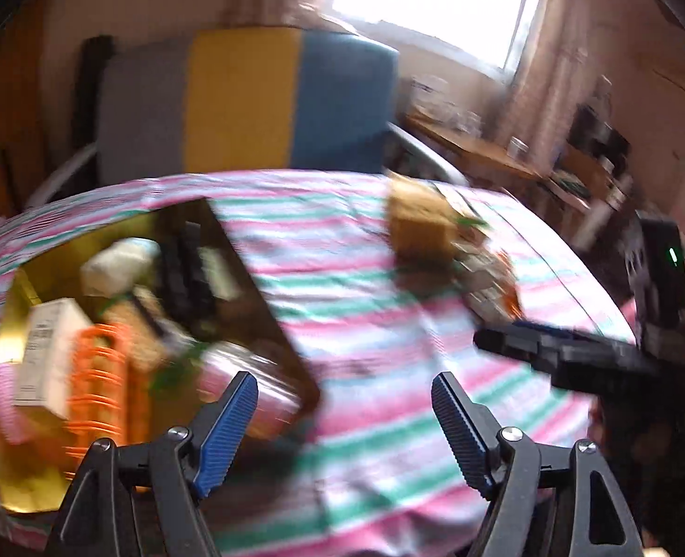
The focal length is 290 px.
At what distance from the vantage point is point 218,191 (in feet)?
1.34

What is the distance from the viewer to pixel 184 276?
0.22m

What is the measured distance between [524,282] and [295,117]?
86.3 cm

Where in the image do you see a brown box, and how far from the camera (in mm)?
(420,216), 313 mm

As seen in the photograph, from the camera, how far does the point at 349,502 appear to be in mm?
147

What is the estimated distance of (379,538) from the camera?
0.13 metres

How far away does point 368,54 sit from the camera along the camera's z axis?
806 mm

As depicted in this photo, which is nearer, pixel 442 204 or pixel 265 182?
pixel 442 204

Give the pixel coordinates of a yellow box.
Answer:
(17,344)

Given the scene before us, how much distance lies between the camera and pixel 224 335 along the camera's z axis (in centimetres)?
22.5

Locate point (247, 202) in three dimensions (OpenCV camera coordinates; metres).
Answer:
(-0.139, -0.113, 0.398)

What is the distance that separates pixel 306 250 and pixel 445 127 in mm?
1249

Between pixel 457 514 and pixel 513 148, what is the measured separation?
1.39 metres

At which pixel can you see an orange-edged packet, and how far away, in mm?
(490, 279), 295 mm

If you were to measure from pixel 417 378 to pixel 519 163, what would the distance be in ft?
4.24

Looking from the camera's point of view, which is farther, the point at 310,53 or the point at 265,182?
the point at 310,53

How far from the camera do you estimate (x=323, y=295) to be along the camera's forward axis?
289 millimetres

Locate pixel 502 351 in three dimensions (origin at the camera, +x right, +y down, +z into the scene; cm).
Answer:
(8.8, 3.9, 13.7)

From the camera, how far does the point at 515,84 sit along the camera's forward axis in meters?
1.12

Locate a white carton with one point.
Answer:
(46, 353)

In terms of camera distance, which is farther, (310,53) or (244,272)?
(310,53)

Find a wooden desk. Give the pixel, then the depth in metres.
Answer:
(480, 151), 0.954 metres

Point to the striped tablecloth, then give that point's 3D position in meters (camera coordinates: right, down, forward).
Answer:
(351, 298), at (0.009, 0.020, 0.294)
